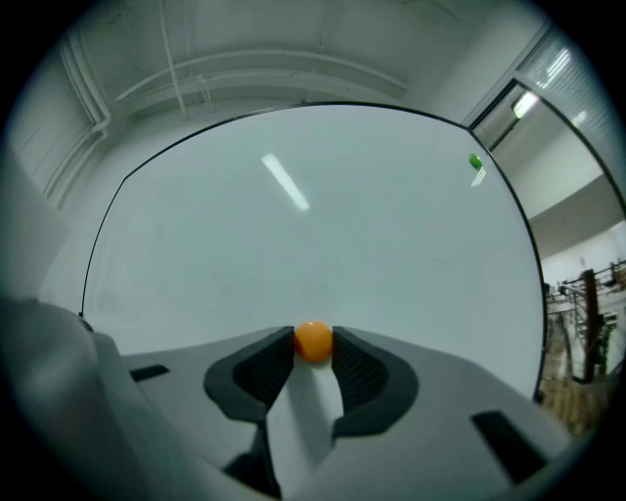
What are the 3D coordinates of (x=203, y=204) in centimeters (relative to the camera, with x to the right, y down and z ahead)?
(-14.6, -6.1, 16.4)

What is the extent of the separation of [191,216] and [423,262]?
0.272m

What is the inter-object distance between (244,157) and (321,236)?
0.175 meters

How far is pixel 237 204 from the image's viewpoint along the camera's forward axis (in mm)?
156

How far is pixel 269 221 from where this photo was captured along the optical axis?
144 mm

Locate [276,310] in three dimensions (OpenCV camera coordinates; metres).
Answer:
(-0.032, 0.050, 0.116)

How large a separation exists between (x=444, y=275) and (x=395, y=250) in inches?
2.17

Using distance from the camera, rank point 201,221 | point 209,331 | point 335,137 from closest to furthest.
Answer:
point 209,331
point 201,221
point 335,137

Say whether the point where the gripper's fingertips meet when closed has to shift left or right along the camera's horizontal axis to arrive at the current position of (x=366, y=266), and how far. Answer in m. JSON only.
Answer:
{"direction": "right", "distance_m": 0.051}

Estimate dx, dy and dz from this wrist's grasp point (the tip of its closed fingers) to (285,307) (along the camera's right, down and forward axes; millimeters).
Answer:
(-17, -5, 10)

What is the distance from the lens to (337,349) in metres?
0.091

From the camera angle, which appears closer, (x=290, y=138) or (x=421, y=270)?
(x=421, y=270)

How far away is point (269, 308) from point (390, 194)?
0.165 meters

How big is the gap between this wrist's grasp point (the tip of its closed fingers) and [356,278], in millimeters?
53

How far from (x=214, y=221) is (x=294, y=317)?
13.9 cm

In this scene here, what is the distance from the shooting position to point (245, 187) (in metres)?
0.164

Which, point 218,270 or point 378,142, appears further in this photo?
point 378,142

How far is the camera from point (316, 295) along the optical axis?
0.118m

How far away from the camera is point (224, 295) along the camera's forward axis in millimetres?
124

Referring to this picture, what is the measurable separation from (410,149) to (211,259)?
0.292 metres

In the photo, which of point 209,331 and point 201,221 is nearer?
point 209,331

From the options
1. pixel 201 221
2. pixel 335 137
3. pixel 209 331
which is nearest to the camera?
pixel 209 331

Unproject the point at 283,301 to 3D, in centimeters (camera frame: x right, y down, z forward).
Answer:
(-2.6, 4.3, 11.8)

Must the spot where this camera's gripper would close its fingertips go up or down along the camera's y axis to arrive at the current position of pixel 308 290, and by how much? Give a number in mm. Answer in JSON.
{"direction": "up", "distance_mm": 20}

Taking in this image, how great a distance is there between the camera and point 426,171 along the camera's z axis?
15.0cm

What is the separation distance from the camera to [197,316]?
119 millimetres

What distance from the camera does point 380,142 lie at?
17.2 cm
